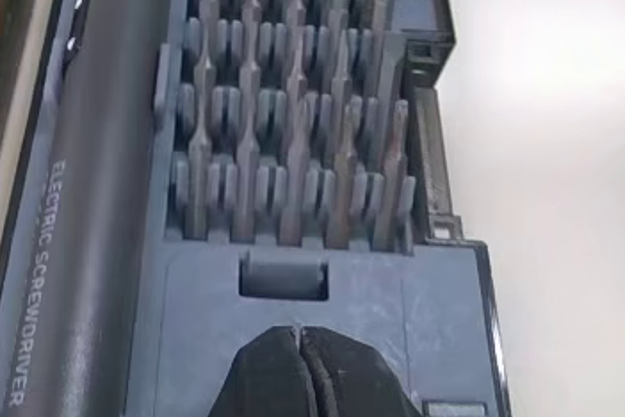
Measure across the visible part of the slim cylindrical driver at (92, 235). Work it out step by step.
Physical size ≈ 1.6 cm
Edges: (36, 229), (142, 241)
Size in the image = √((142 - 36)² + (241 - 229)²) = 107 px
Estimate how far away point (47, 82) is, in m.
0.126
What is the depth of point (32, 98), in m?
0.133
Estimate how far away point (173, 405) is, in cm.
10.1
